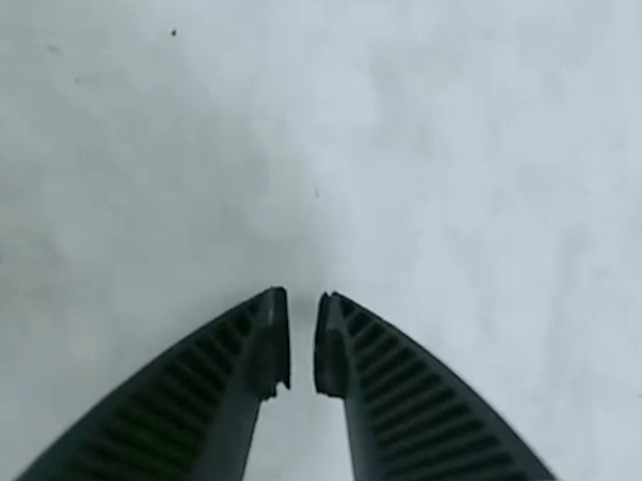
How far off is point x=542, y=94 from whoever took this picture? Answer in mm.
Roughly 118 millimeters.

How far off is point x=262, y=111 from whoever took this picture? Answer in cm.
Maybe 11.8 centimeters.

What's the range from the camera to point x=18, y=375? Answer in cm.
Roughly 13.2 centimeters from the viewpoint.

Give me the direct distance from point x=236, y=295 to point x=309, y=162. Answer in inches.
Just about 1.1 inches.

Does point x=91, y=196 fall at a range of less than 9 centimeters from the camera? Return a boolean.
False

